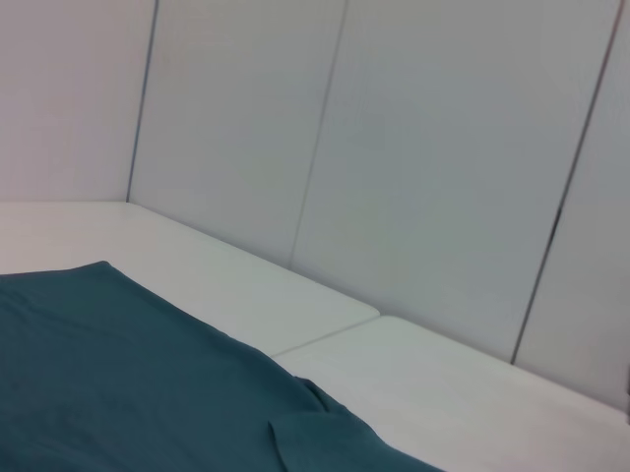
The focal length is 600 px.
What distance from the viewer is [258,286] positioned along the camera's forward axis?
0.894 metres

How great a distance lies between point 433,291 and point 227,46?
0.560 meters

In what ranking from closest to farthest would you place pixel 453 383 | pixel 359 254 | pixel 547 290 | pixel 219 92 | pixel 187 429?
pixel 187 429 < pixel 453 383 < pixel 547 290 < pixel 359 254 < pixel 219 92

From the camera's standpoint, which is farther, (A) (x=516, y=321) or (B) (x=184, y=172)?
(B) (x=184, y=172)

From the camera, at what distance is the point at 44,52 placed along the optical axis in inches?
38.42

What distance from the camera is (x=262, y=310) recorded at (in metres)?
0.800

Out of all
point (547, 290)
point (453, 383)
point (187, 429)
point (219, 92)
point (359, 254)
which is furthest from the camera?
point (219, 92)

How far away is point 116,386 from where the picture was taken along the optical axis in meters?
0.525

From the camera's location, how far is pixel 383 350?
2.514ft

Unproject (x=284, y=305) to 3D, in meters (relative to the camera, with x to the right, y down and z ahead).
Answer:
(-0.033, 0.093, 0.845)

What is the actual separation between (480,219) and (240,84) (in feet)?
1.591

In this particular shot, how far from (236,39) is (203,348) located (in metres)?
0.630

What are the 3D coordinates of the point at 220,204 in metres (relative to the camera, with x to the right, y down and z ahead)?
(-0.162, -0.066, 1.101)

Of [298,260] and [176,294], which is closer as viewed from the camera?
[176,294]

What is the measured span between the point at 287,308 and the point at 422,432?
0.986 ft

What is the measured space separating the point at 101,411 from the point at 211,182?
672 mm

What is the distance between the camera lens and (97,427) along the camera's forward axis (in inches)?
18.15

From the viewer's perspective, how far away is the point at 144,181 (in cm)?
119.1

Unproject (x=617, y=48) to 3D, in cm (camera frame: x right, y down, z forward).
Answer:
(38.5, -23.9, 75.5)

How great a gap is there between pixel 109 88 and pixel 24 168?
216mm

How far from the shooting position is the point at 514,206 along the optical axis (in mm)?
829

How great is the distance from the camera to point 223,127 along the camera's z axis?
1085 mm

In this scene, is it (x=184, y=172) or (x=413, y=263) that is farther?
(x=184, y=172)
